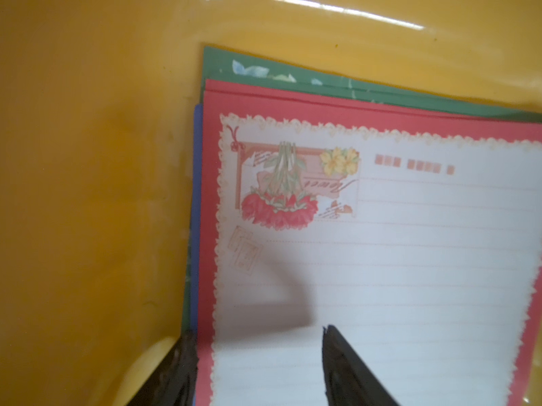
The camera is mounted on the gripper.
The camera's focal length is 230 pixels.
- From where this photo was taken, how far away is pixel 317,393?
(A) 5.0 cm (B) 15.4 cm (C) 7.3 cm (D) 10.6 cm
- D
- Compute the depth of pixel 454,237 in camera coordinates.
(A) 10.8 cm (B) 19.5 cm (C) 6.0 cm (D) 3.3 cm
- A
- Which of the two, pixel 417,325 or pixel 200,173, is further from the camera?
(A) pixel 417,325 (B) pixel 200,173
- A
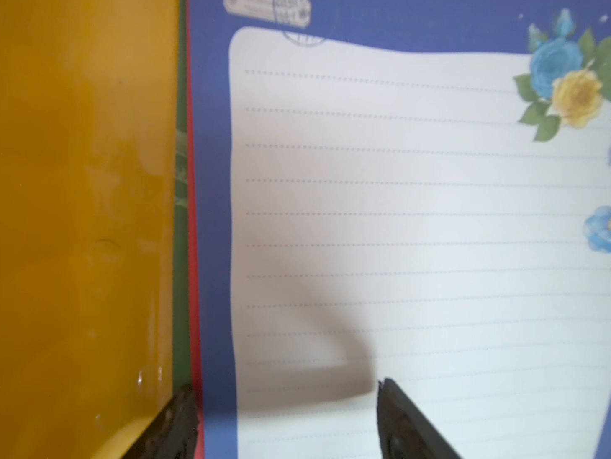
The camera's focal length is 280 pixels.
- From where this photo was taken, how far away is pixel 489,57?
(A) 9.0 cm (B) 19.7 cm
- A
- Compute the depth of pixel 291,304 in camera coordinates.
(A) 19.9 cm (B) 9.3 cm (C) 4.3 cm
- B
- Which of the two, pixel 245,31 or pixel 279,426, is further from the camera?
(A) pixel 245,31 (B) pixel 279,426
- B
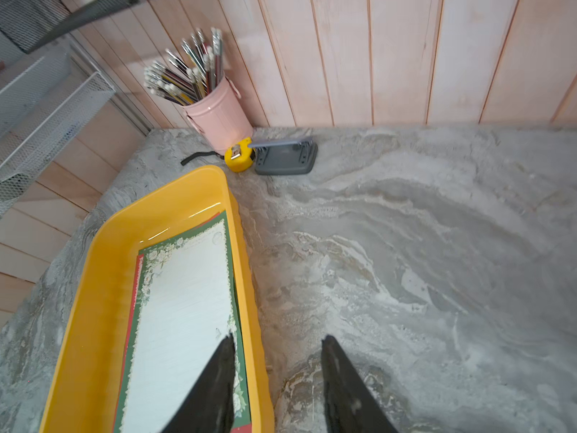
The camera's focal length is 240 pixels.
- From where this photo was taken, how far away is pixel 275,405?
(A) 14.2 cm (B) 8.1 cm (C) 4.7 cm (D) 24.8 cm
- D
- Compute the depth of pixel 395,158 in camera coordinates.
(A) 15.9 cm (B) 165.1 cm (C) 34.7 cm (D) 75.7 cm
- C
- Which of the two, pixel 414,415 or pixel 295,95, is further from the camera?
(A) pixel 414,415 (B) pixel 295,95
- B
